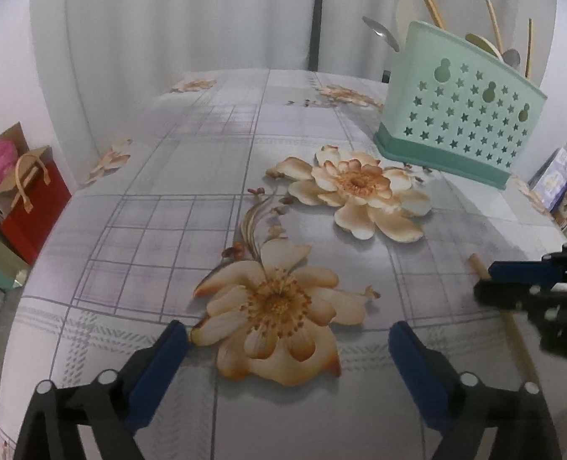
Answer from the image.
i need the depth for the point at (325,81)
[centimeters] Digits only.
44.5
Quick one: depth of the point at (165,113) in centimeters? Digits only.
30.7
When you look at this picture and think about how far things are from the camera, which would you say is nearer, the point at (126,201) or the point at (249,133)?
point at (126,201)
